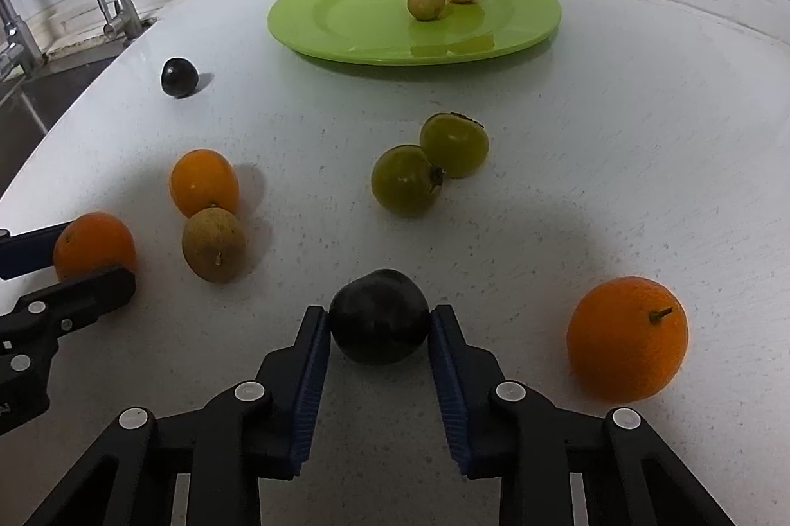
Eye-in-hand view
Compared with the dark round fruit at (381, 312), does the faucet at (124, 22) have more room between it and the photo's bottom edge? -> yes
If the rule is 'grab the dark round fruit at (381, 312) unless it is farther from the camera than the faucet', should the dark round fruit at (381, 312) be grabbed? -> yes
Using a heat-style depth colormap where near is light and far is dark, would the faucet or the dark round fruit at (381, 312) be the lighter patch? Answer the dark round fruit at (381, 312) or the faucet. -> the dark round fruit
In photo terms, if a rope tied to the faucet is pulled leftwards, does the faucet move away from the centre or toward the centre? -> away from the centre
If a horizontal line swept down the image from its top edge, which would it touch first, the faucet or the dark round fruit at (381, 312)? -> the faucet
